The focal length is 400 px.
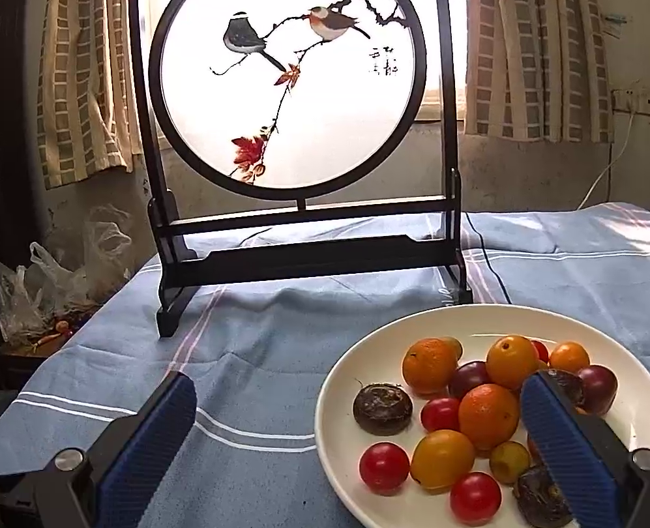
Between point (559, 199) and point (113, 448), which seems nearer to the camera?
point (113, 448)

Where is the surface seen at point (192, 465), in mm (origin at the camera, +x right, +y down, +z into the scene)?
(-96, 140, 246)

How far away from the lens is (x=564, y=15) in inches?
28.61

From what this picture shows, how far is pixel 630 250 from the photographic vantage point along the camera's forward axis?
473 mm

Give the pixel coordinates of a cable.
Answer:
[489, 265]

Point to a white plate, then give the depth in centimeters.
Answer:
(358,491), 20.9 centimeters

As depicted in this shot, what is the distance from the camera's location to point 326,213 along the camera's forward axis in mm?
445

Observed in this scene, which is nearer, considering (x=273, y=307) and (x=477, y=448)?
(x=477, y=448)

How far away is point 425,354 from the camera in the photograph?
0.939ft

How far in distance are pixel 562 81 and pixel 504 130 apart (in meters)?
0.212

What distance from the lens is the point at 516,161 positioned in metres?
1.048

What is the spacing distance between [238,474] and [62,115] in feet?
3.642

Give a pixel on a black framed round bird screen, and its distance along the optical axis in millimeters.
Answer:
(298, 97), 400 millimeters

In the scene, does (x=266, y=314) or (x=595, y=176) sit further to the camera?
(x=595, y=176)

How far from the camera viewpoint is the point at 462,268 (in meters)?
0.411

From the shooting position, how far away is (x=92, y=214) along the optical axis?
1.124m

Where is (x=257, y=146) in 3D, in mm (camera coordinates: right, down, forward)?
(-74, -127, 418)

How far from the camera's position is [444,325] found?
34.7cm

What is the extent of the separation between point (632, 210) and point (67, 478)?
0.828 meters

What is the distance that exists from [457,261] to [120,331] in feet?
1.321
